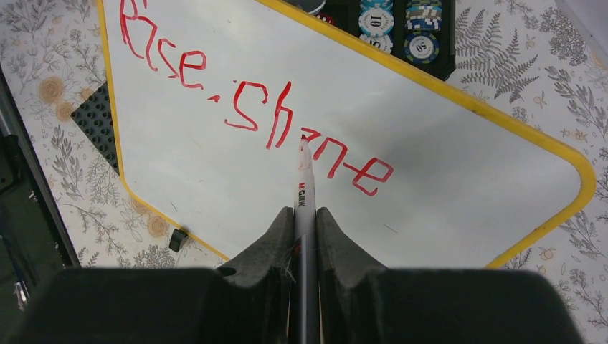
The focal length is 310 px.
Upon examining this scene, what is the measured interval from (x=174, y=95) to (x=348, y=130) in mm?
151

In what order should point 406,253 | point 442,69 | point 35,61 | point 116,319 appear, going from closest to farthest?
point 116,319, point 406,253, point 442,69, point 35,61

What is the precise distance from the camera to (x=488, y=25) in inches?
15.48

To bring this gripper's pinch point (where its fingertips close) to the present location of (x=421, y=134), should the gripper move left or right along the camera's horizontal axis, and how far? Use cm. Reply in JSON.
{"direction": "right", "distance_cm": 6.7}

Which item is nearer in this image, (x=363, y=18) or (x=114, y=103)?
(x=114, y=103)

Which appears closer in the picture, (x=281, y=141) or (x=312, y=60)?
(x=312, y=60)

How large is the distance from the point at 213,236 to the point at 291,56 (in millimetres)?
229

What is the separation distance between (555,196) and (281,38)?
0.579ft

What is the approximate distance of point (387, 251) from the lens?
0.24 m

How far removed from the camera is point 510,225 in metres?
0.18

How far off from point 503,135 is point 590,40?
1.181 ft

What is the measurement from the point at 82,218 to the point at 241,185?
0.28 meters

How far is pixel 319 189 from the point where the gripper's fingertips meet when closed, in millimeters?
86

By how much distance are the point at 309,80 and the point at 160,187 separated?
0.744 feet

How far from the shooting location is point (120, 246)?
401 millimetres

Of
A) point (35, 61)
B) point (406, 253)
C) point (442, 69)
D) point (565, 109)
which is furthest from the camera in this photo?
point (35, 61)

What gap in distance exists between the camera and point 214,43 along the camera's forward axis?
210 mm

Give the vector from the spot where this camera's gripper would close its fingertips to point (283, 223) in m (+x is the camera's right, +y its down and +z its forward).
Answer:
(-0.008, 0.000, -0.031)

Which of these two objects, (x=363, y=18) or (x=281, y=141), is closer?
(x=281, y=141)

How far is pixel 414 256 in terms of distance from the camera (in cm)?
23.0

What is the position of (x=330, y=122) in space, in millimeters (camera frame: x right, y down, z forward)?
(15, -35, 202)

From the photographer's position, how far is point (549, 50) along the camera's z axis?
383 millimetres

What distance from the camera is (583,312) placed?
0.35m

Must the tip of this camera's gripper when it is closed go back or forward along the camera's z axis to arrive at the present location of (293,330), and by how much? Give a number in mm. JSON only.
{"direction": "back", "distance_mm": 62}

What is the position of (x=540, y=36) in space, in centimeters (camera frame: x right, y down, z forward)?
(29.3, -17.5, 38.6)

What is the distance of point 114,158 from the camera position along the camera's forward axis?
1.329 ft

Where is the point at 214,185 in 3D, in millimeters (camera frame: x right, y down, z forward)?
(-87, 10, 293)
